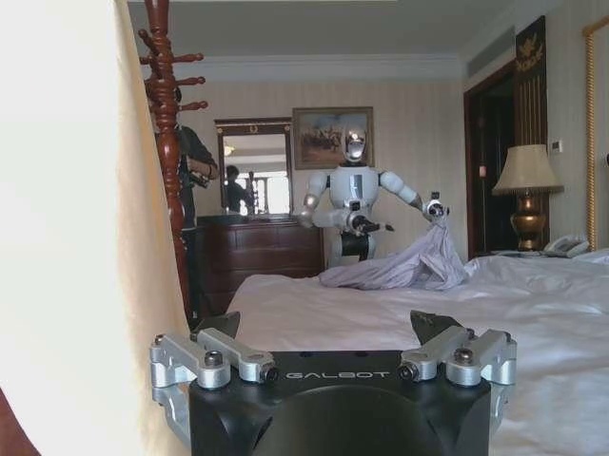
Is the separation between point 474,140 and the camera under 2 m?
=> No
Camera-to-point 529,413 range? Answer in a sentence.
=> It's roughly 0.53 m from the lens.
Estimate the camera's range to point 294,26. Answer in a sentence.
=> The depth is 3.10 m.
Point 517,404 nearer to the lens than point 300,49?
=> Yes
